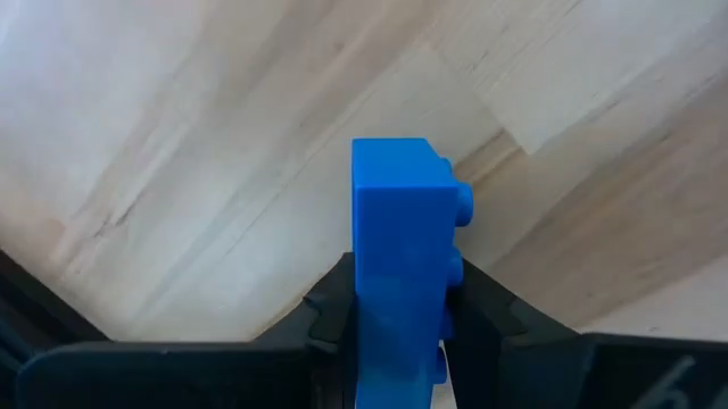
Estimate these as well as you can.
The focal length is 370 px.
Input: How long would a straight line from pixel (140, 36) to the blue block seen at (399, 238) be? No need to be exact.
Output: Around 10 cm.
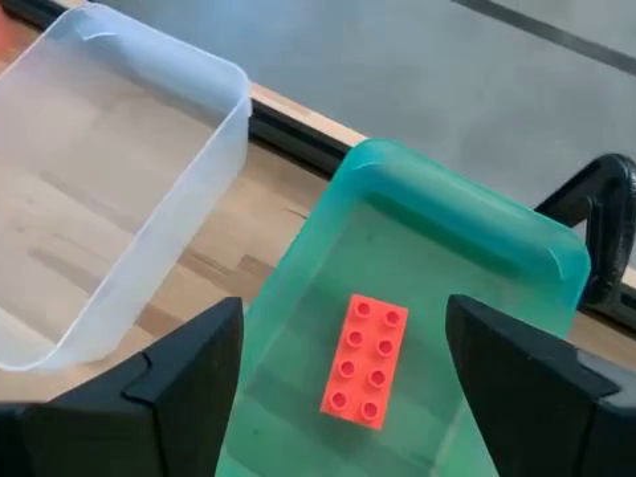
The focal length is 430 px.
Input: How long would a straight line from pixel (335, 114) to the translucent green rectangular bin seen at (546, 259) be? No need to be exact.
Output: Around 118 cm.
